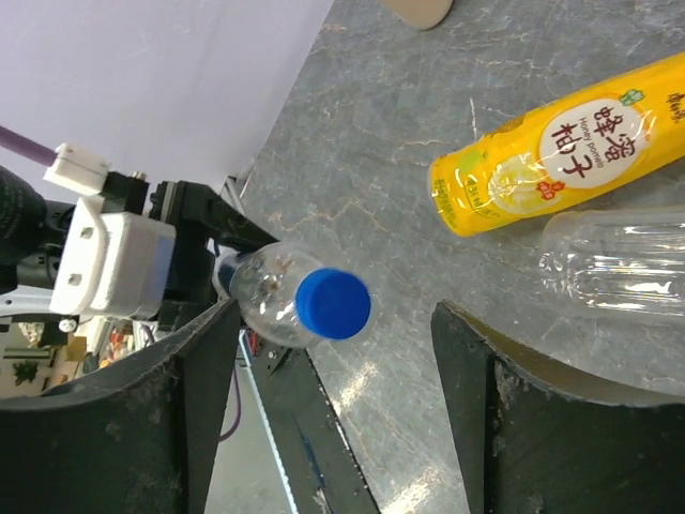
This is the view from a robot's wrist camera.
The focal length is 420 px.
Which of the two, the cap or the yellow juice bottle, is closer to the fingers of the gripper? Format: JSON

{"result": "cap"}

